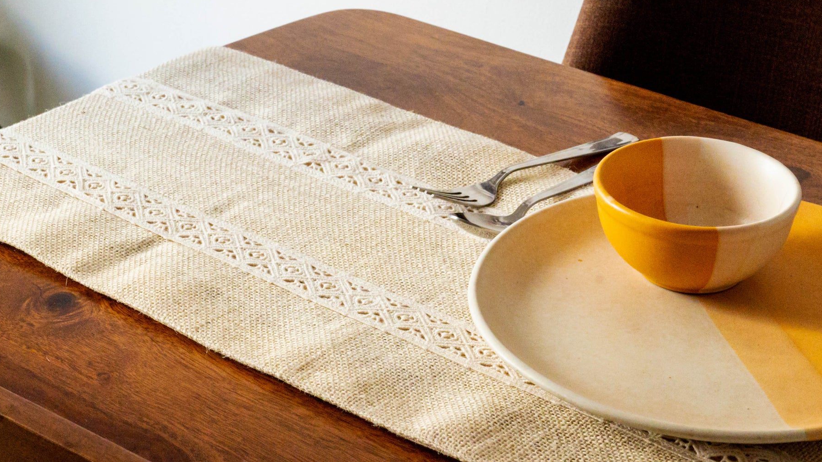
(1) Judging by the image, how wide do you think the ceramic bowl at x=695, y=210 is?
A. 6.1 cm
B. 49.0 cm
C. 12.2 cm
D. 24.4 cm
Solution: C
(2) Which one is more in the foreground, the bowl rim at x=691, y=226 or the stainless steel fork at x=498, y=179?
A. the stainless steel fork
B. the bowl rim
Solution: B
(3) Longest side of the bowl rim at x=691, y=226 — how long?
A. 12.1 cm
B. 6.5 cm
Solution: A
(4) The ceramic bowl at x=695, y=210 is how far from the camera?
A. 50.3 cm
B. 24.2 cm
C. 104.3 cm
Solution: C
